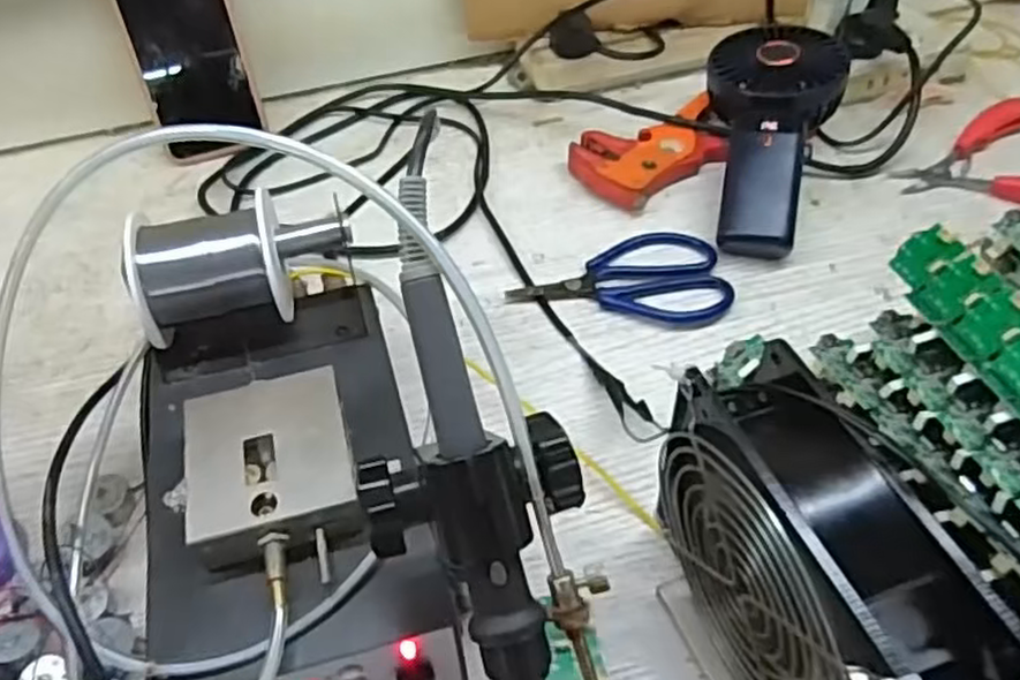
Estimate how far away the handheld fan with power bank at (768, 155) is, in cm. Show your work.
Opposite edges: (777, 24), (777, 259)
Real size ~ 15.4 cm
Size in pixels = 259 - 24 = 235 px
Focal length ~ 800 px
Distance from the camera = focal length * real size / size in pixels = 800 * 15.4 / 235 = 52.4 cm
